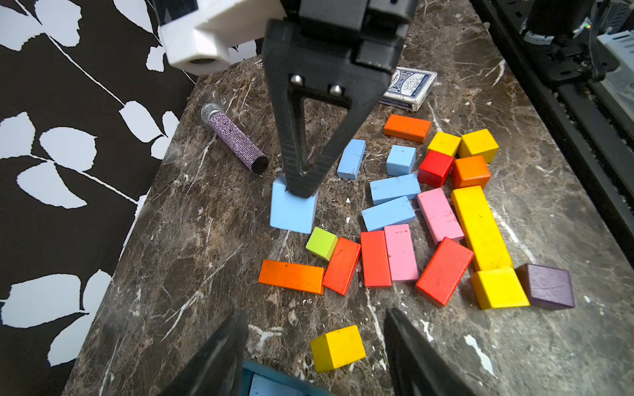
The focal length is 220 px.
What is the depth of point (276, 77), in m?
0.115
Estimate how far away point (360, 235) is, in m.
0.296
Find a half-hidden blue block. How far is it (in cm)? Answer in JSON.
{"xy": [355, 149], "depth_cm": 34.6}
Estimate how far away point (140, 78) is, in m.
0.540
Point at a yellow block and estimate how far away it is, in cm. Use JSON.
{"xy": [337, 348], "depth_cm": 22.7}
